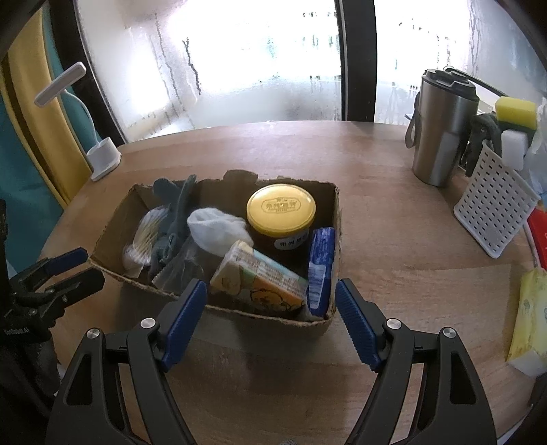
Could you check which is nearer to the camera, the blue packet at (321,267) or the steel tumbler at (441,130)?
[A] the blue packet
[B] the steel tumbler
[A] the blue packet
Which is more close to camera, the torn cardboard box at (239,322) or the yellow-orange carton at (260,281)?
[A] the yellow-orange carton
[B] the torn cardboard box
[A] the yellow-orange carton
Between the torn cardboard box at (239,322) and the yellow-lidded jar at (281,209), what's the distance?
[A] 0.19 meters
[B] 0.11 meters
[B] 0.11 meters
So how far away from us is the white sock at (215,226) in this picture?
[A] 0.16 meters
[B] 0.23 meters
[A] 0.16 meters
Distance from camera to the yellow-lidded jar at (281,209): does it exceed 0.09 meters?
[A] Yes
[B] No
[A] Yes
distance from the steel tumbler at (441,130) to the white sock at (215,226)?
[A] 0.58 meters
[B] 1.16 meters
[C] 0.15 meters
[D] 0.29 meters
[D] 0.29 meters
